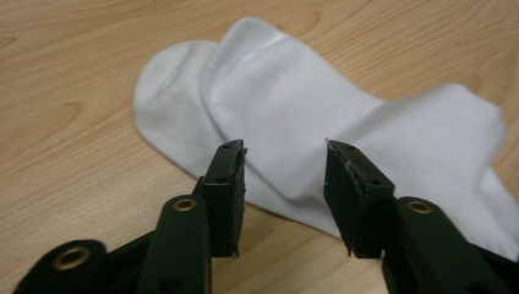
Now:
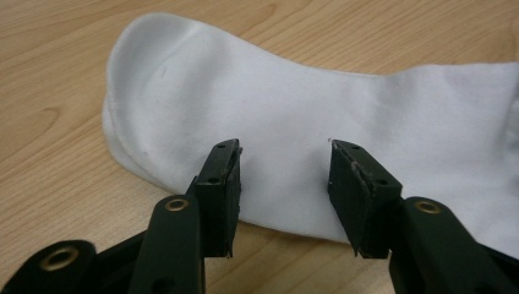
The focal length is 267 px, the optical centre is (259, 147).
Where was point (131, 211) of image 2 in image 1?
[147, 204]
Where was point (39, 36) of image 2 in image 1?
[59, 31]
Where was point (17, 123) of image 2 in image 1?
[40, 114]
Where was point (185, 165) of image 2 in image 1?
[196, 168]
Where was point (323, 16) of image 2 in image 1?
[323, 42]
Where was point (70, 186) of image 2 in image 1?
[91, 178]
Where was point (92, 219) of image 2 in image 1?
[111, 209]
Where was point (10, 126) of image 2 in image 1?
[33, 117]
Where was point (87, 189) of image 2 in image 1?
[106, 181]
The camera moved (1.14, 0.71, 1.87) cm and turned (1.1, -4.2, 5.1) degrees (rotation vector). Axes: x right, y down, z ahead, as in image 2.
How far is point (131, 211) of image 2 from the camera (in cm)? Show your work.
Match in image 1: (147, 204)
Lens distortion: small
Corrected for the turn = (147, 204) rotated by (-1.1, 4.2, -5.1) degrees = (174, 216)
Parallax in x = 174 - 131 = 43 px
Pixels from centre = 174 - 259 = -85 px
Depth = (focal length * move right - pixels from centre * move ahead) / parallax = (267 * 1.14 - (-85) * 1.87) / 43 = (304.38 - (-158.95)) / 43 = 463.33 / 43 = 10.8 cm
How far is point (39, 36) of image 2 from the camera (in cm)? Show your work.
Match in image 1: (59, 31)
Lens distortion: small
Corrected for the turn = (59, 31) rotated by (-1.1, 4.2, -5.1) degrees = (81, 59)
Parallax in x = 81 - 39 = 42 px
Pixels from centre = 81 - 259 = -178 px
Depth = (focal length * move right - pixels from centre * move ahead) / parallax = (267 * 1.14 - (-178) * 1.87) / 42 = (304.38 - (-332.86)) / 42 = 637.24 / 42 = 15.2 cm
